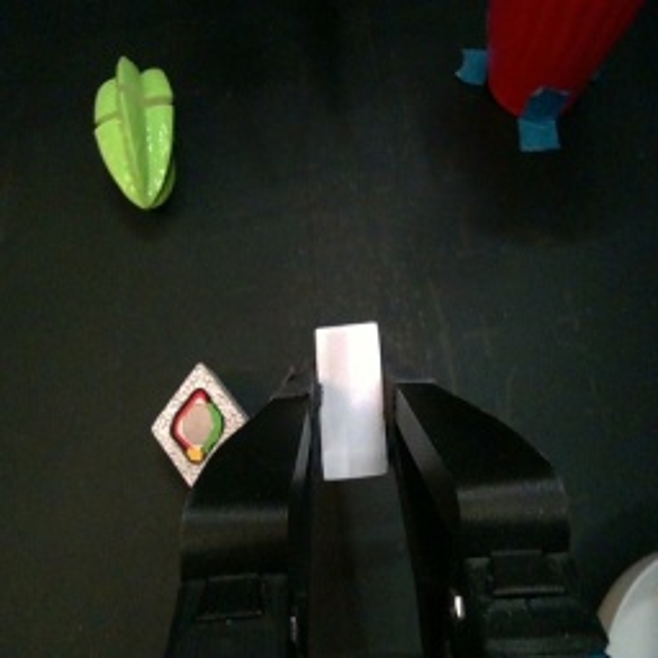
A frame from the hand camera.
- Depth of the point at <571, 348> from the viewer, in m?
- Its depth is about 0.233 m.
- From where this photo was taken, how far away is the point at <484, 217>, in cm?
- It's roughly 26.1 cm from the lens.
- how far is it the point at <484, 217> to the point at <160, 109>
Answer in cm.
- Somewhere around 21.9 cm.
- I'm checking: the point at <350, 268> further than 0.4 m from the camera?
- No
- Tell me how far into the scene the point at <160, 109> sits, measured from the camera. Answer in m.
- The camera is 0.264 m from the point at <160, 109>.
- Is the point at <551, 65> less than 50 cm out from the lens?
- Yes
